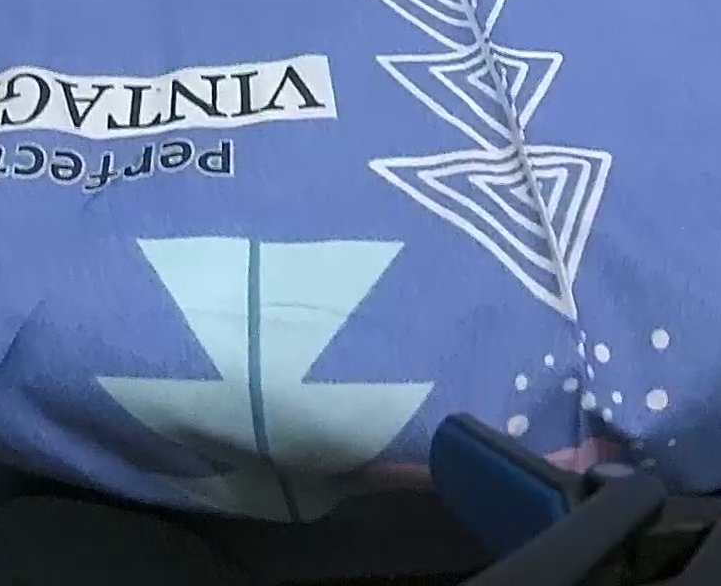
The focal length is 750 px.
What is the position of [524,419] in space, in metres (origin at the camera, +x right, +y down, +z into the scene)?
(0.049, 0.037, 0.213)

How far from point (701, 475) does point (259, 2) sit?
0.256 m

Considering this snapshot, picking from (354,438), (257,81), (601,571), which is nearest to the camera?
(601,571)

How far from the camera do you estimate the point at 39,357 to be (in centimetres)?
20.8

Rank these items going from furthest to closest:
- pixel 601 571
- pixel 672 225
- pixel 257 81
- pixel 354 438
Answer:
pixel 257 81 → pixel 672 225 → pixel 354 438 → pixel 601 571

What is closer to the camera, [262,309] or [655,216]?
[262,309]

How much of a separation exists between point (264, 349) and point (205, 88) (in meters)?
0.118

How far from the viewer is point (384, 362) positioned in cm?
21.5

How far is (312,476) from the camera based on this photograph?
0.215m

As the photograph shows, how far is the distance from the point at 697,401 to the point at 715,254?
5.3cm

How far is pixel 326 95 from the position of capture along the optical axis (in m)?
0.273

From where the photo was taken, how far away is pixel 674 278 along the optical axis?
0.232 metres

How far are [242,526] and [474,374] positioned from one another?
0.086 metres

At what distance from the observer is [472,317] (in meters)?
0.224

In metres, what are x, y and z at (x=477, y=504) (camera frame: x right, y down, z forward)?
(0.022, 0.038, 0.129)

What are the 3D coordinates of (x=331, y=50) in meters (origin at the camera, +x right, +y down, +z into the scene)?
(-0.010, -0.096, 0.288)

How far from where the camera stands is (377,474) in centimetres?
21.5

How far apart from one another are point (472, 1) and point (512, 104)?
7.0 cm

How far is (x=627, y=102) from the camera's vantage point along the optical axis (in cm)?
27.9

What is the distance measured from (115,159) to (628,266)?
182 mm

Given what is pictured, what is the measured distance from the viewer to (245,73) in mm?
280

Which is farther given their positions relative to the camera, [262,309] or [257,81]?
[257,81]

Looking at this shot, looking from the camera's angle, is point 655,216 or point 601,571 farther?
point 655,216
